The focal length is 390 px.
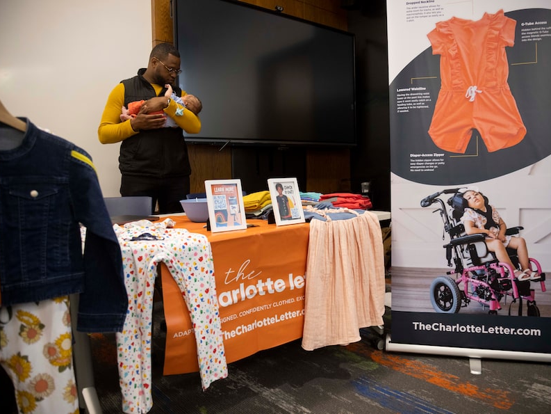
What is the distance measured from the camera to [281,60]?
365cm

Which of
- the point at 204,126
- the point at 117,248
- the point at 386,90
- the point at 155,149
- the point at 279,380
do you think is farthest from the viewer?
the point at 386,90

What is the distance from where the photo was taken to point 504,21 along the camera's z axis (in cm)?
189

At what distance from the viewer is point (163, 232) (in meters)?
1.38

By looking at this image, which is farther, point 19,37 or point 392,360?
point 19,37

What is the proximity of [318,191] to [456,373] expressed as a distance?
106 inches

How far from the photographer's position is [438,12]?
1.96 meters

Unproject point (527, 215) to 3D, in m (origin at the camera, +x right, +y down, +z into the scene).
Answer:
(1.24, 0.04, 1.90)

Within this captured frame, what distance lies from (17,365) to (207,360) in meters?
0.54

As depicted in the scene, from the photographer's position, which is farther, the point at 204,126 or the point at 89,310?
the point at 204,126

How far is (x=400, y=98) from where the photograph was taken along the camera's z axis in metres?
2.02

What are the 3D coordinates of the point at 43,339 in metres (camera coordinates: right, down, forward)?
(-0.58, 0.33, 0.99)

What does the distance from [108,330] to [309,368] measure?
1.12 meters

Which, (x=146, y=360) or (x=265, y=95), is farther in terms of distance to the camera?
(x=265, y=95)

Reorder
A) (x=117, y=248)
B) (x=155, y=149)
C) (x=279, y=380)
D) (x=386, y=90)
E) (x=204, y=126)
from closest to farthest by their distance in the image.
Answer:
(x=117, y=248)
(x=279, y=380)
(x=155, y=149)
(x=204, y=126)
(x=386, y=90)

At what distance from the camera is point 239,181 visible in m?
1.66

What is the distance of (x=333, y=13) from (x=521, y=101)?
10.2 ft

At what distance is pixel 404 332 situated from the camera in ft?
6.63

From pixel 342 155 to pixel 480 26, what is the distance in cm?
260

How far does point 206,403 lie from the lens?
5.25 feet

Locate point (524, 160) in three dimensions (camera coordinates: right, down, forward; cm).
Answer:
(123, -23, 190)

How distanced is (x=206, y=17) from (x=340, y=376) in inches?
109

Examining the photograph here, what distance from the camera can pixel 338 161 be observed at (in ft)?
14.7
